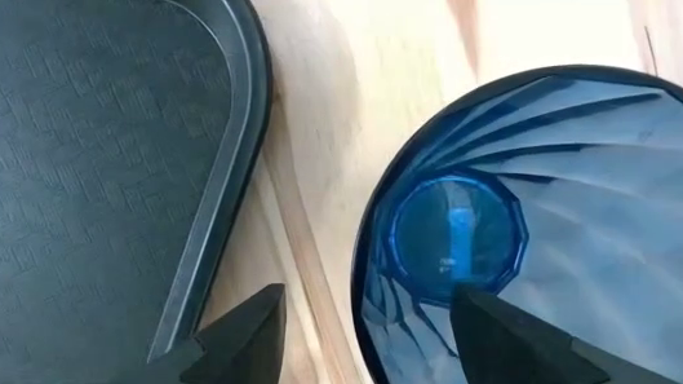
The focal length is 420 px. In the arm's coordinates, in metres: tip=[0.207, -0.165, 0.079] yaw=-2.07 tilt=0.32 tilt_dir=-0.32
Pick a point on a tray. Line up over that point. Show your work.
Tray: pixel (96, 92)
Going straight down, the gripper lands at: (369, 264)
Error right in the image ~ -0.130 m
Error up in the image ~ 0.084 m
Image right, in the arm's axes = (cos(yaw), sin(yaw)) = (cos(-2.07), sin(-2.07)) = (-0.479, -0.878)
Image up, in the arm's axes = (-sin(yaw), cos(yaw)) = (0.878, -0.479)
Move = error right * image right + error up * image up = -0.130 * (-0.479, -0.878) + 0.084 * (0.878, -0.479) = (0.136, 0.074) m
New position = tip + move = (0.207, -0.165) + (0.136, 0.074) = (0.343, -0.091) m
Distance to move = sqrt(0.136**2 + 0.074**2) = 0.155 m
Lined up before the move (within 0.02 m)? 0.155 >= 0.02, so no
